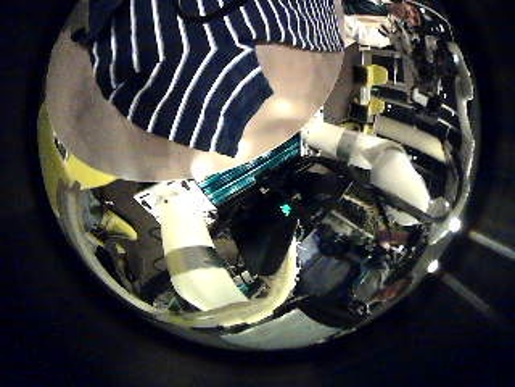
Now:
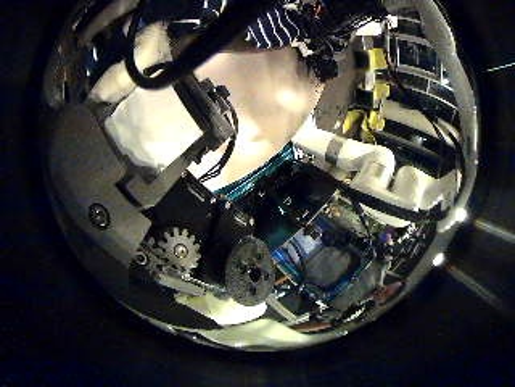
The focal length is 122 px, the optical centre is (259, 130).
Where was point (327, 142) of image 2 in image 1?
[339, 135]
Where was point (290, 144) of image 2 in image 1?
[298, 137]
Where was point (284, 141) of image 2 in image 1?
[298, 125]
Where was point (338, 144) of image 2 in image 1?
[351, 136]
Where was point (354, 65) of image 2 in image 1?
[352, 79]
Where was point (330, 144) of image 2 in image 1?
[343, 136]
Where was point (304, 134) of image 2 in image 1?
[314, 128]
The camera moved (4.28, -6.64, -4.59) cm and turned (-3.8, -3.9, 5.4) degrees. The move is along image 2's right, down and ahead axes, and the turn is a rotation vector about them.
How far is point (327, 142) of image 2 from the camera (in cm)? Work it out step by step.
Same point in image 1: (339, 135)
Lens distortion: too large to triangulate
Depth: about 33.7 cm
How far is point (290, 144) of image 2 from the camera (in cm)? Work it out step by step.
Same point in image 1: (298, 137)
Lens distortion: small
With the camera's turn undone = (298, 137) rotated by (3.8, 3.9, -5.4) degrees = (307, 125)
Shift in y = 125 - 144 = -19 px
Pixels from centre = 125 - 130 = -5 px
Depth = (focal length * move down - pixels from centre * move ahead) / shift = (122 * (-6.64) - (-5) * (-4.59)) / (-19) = (-810.08 - 22.95) / (-19) = -833.03 / (-19) = 43.8 cm
